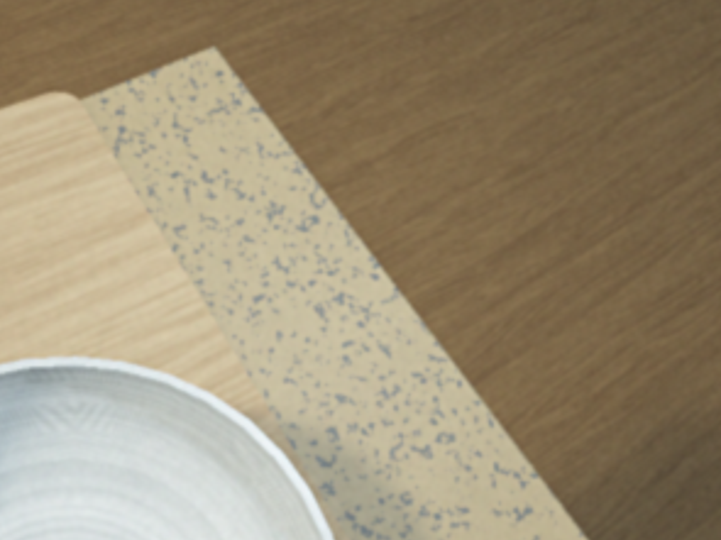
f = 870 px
Can you see whether the spot at pixel (424,370) or the spot at pixel (646,194) is farther from the camera?
Answer:
spot at pixel (646,194)
Can you see whether the spot at pixel (125,118) or the spot at pixel (387,221) is farther from the camera?
Answer:
spot at pixel (387,221)
Is it more than 0.8 metres from the camera to the spot at pixel (42,76)?
Answer:
Yes
How far apart, point to point, are the spot at pixel (424,370) and the spot at pixel (42,76)? Answer in meters. Number only.
Answer:
1.19
What's the depth of the spot at pixel (494,257) in this frame? Answer in meters. Number only.
Answer:
1.48
For this image, is the spot at pixel (565,482) less than 3 metres away from the camera?
Answer:
Yes
